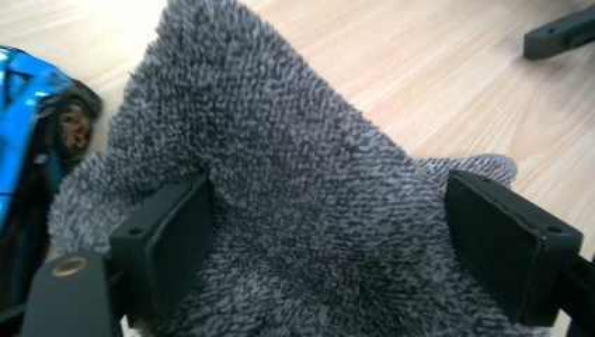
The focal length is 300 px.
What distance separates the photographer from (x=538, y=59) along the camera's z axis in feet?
0.63

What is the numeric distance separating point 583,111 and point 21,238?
284mm

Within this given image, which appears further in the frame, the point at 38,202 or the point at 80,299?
the point at 38,202

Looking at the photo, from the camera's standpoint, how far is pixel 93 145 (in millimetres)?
126

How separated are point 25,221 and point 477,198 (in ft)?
0.44

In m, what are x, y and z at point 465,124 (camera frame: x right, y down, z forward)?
(0.092, -0.024, 0.165)

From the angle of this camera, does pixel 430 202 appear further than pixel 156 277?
Yes

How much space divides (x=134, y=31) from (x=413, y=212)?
6.20 inches

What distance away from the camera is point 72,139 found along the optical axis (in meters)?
0.11

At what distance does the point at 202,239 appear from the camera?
0.277ft

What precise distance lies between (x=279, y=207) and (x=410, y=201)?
0.126 ft

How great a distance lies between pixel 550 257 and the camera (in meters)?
0.06

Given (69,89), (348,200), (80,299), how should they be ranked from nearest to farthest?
(80,299), (348,200), (69,89)

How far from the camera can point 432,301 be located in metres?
0.09

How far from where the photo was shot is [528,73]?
19.1 centimetres

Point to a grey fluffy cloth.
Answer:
(295, 197)

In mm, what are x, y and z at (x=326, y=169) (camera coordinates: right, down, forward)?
(9, 0, 87)

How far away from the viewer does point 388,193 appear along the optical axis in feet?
0.29
